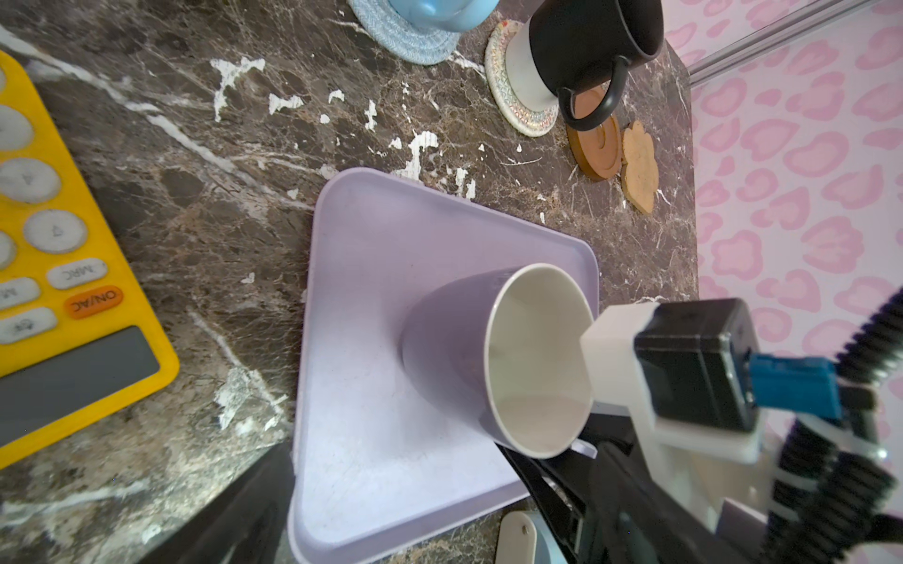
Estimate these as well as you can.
- Which horizontal and vertical shift centers the end effector on the cream coaster at pixel (525, 119)? A rough figure will do.
- 0.09 m to the right / 0.08 m up.
- Along the gripper's forward direction, how far do the fingertips have left to the yellow calculator at pixel (74, 293)? A rough figure will do.
- About 0.05 m.
- In the wrist camera's image, what's the vertical gap between the yellow calculator at pixel (74, 293) and the gripper's pointing direction? A rough figure will do.
- 0.03 m up.
- The yellow calculator at pixel (74, 293) sideways from the fingers: how far? A rough figure will do.
- 0.14 m to the left.
- How far forward, along the gripper's axis, is the lavender mug at pixel (450, 351) from the tips of the jaws? A rough figure will do.
- About 0.07 m.
